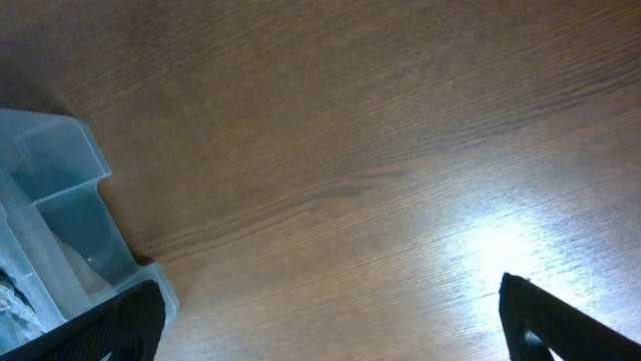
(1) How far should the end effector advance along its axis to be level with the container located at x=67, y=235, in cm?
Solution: Looks like 16.0cm.
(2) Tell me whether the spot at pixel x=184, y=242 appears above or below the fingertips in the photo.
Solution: In the photo, the spot at pixel x=184, y=242 is above the fingertips.
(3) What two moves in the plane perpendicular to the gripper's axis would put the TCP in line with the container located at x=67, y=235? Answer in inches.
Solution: Shift 8.6in left and 3.5in down.
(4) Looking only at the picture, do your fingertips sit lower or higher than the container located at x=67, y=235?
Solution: The fingertips are lower in the picture.
